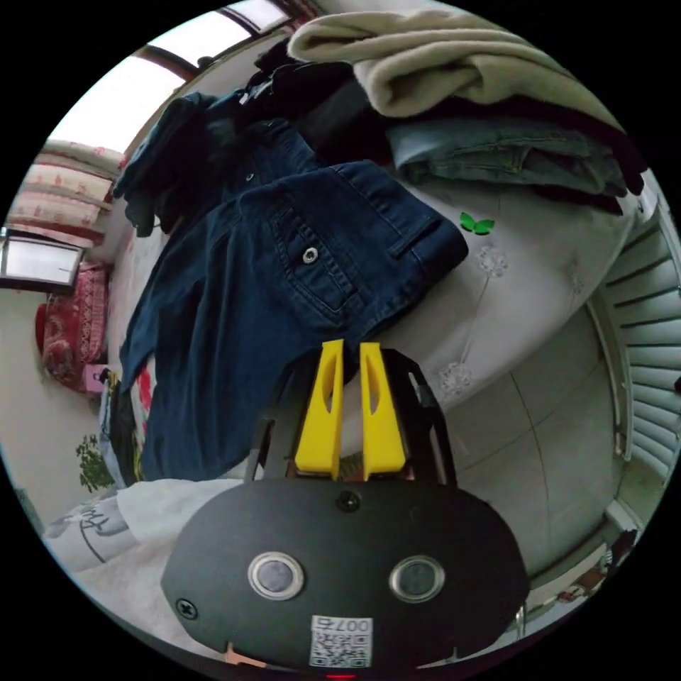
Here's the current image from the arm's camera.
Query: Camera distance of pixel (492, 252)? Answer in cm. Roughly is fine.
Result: 16 cm.
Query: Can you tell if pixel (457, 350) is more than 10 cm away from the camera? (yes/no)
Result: yes
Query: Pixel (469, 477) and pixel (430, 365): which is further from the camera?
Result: The farther one is pixel (469, 477).
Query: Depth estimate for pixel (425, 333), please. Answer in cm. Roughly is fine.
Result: Maybe 18 cm.
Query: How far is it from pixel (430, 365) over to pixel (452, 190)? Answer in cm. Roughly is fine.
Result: They're about 21 cm apart.
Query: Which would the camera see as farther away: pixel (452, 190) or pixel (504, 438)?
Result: Pixel (504, 438) is further away.
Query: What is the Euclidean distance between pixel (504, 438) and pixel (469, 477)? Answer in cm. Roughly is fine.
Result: My estimate is 30 cm.
